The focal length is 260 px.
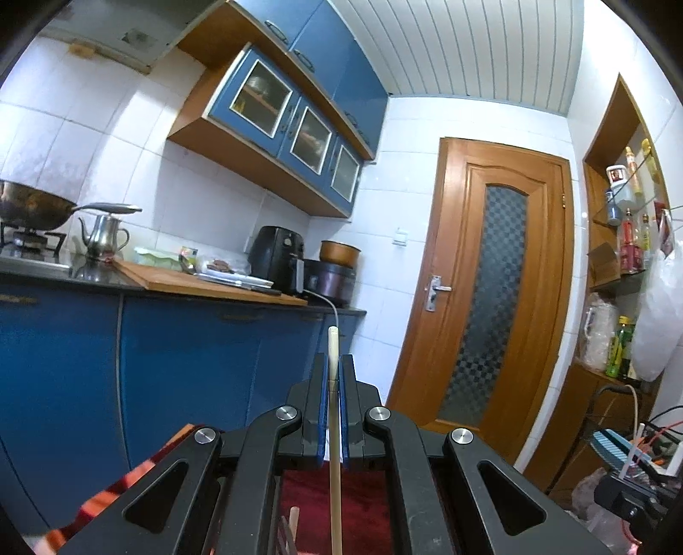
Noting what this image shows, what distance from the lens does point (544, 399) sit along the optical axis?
3.179 feet

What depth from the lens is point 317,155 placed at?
1.169 metres

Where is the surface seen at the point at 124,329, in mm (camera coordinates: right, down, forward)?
(-451, 80, 427)

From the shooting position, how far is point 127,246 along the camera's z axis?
0.758 meters

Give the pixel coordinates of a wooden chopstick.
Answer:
(333,469)

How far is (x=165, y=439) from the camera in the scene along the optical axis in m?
0.533

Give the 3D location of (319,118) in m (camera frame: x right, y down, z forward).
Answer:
(-0.080, -0.855, 1.094)

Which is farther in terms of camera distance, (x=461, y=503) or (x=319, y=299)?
(x=319, y=299)

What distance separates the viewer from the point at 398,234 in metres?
1.451

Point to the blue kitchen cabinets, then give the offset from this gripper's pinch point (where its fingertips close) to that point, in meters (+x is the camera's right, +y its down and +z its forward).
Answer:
(179, 354), offset (-0.389, 0.121, 0.434)

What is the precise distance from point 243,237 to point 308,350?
660mm

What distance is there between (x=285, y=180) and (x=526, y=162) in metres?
1.356

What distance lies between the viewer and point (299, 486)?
0.960ft

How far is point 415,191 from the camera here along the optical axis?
142.4 centimetres

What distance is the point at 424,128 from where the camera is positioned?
1.416 meters

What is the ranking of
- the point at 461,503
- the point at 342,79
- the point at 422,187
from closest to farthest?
the point at 461,503 < the point at 342,79 < the point at 422,187

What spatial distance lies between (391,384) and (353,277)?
62.7 centimetres

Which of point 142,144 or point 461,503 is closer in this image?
point 461,503

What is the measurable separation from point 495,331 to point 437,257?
0.484 m
